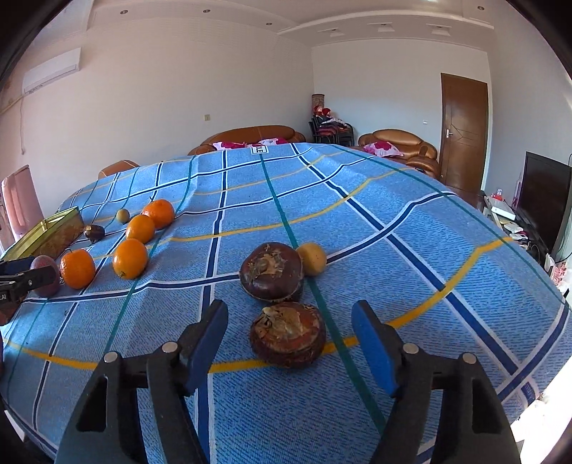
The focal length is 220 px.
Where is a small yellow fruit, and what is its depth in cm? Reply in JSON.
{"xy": [314, 260], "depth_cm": 15.9}
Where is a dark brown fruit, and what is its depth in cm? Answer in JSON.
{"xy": [289, 332], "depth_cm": 10.1}
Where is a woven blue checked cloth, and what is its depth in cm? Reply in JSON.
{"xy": [406, 247], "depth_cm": 15.6}
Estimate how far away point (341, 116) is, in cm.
370.6
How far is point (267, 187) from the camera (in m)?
0.348
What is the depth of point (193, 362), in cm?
6.4
